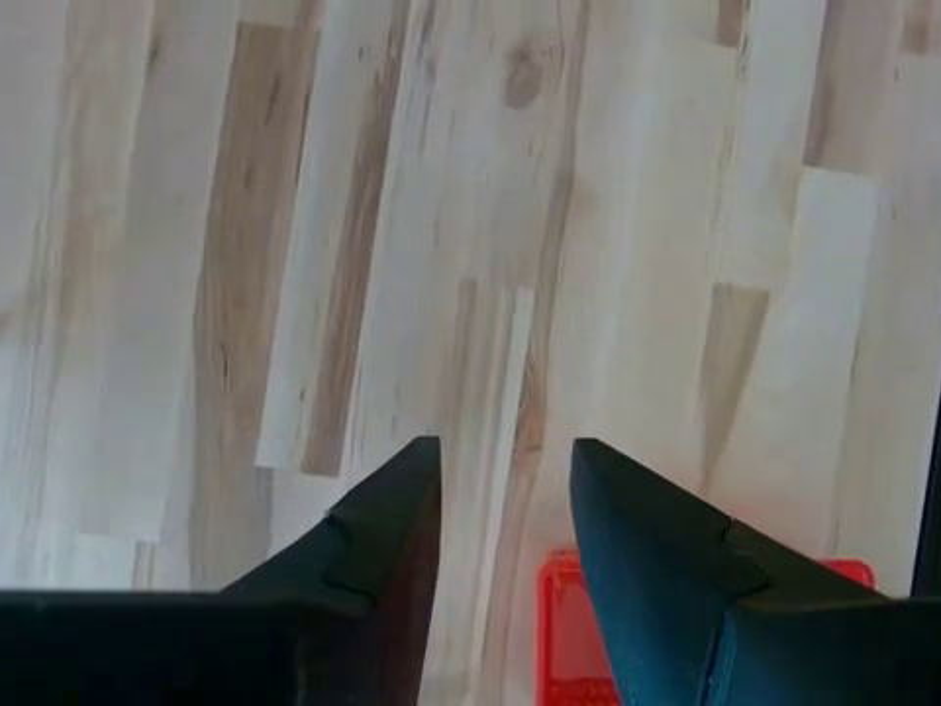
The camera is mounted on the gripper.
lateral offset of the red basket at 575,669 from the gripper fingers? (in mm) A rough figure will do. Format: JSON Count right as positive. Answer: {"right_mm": 52}
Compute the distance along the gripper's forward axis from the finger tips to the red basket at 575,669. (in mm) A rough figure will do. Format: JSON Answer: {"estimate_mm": 165}
